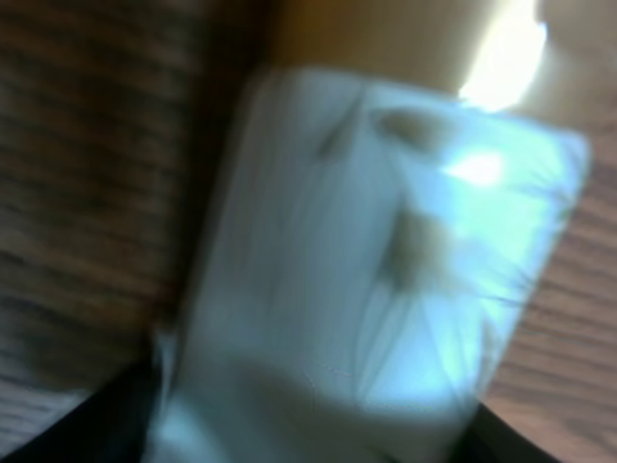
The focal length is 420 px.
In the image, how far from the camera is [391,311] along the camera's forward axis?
0.088m

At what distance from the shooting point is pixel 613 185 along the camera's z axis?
0.407ft

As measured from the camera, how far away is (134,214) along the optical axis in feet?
0.274

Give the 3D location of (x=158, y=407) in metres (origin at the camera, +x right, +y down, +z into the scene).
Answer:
(-0.032, 0.037, 0.086)

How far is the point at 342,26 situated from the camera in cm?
8.5

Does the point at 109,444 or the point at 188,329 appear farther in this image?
the point at 188,329

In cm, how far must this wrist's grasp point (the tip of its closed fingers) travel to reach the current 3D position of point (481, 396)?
7.4

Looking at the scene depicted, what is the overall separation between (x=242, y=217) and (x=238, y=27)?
37 mm

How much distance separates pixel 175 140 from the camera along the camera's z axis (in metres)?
0.082

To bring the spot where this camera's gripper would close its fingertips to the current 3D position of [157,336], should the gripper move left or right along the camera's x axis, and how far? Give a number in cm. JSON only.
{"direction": "left", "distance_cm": 2.5}

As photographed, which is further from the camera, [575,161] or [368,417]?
[575,161]

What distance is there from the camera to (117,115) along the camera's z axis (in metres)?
0.077

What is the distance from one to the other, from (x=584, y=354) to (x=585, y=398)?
0.060 feet

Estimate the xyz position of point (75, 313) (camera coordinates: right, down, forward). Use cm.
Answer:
(-5.0, 1.8, 8.5)

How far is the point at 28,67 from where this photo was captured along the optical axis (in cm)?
7.0

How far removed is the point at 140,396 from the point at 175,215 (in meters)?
0.037

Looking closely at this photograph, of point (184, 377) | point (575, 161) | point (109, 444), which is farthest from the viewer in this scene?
point (575, 161)

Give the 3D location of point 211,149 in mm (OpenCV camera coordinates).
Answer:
(-20, -17, 85)

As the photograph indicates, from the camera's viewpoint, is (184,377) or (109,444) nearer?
(109,444)

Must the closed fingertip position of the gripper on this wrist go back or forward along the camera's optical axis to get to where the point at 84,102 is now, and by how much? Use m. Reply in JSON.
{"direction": "back", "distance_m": 0.020}

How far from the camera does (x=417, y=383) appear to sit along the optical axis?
8.7cm

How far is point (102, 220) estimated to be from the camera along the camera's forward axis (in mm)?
82

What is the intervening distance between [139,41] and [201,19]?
12 mm

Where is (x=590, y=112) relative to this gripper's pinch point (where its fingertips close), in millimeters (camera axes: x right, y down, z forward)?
(82, -65, 20)

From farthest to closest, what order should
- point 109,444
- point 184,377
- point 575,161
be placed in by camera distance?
point 575,161 > point 184,377 > point 109,444

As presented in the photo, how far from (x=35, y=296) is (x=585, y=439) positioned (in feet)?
0.592

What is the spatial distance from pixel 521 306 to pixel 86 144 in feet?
0.397
